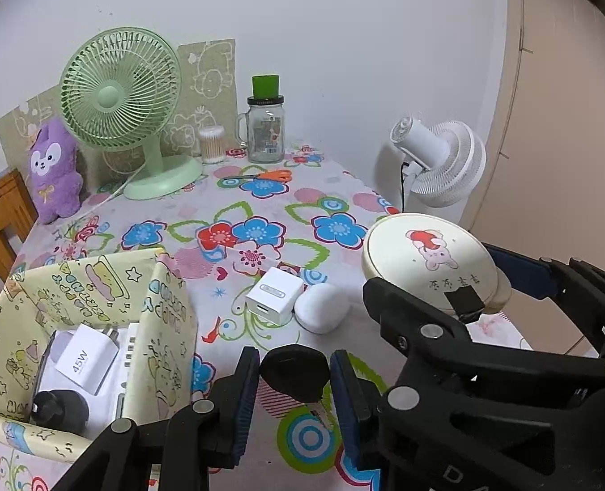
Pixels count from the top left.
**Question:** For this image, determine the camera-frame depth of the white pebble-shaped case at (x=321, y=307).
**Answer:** approx. 24.6 cm

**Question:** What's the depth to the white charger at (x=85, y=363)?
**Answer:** approx. 16.6 cm

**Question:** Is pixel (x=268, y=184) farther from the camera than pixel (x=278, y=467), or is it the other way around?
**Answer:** pixel (x=268, y=184)

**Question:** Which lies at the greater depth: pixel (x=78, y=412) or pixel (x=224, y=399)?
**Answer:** pixel (x=78, y=412)

